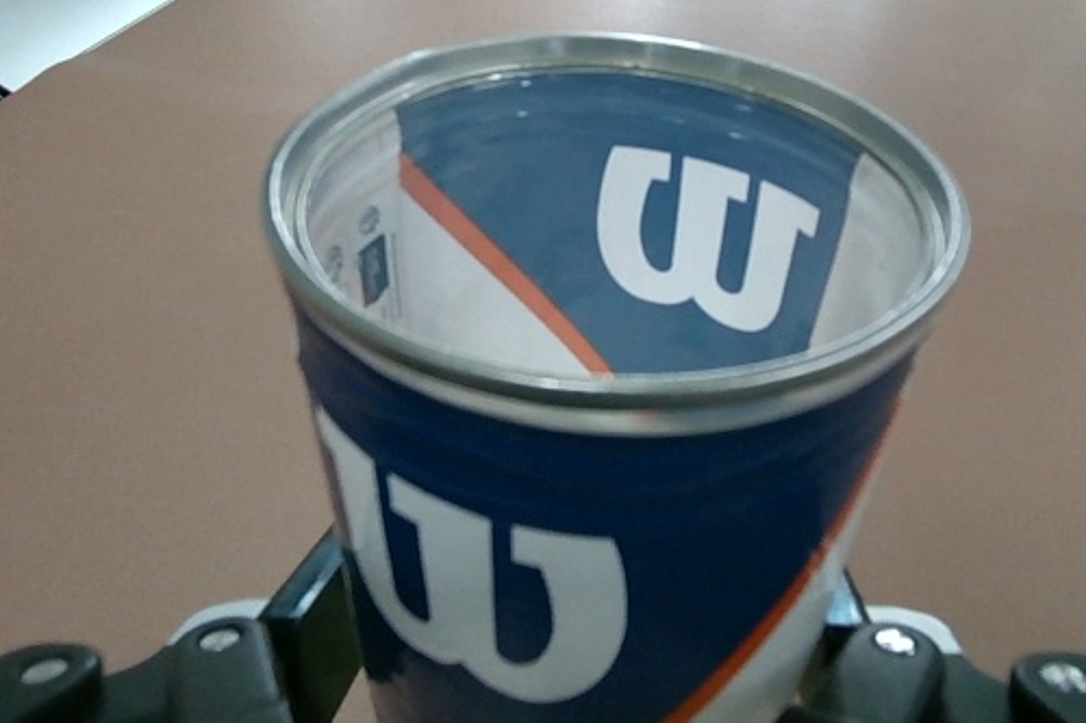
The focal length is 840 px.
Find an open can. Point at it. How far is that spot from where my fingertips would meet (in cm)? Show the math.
Where the fingertips would meet: at (581, 577), depth ≈ 16.4 cm
Open can: at (617, 404), depth ≈ 7.7 cm
Ahead = object depth - fingertip depth = 7.7 - 16.4 = -8.7 cm
Right of the fingertips ≈ 0.9 cm
Down from the fingertips ≈ -4.9 cm
Distance = √(ahead² + right² + down²) = √((-8.7)² + 0.9² + (-4.9)²) = 10.0 cm
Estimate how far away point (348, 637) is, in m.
0.140
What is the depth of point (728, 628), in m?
0.095
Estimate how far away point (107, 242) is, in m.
0.406
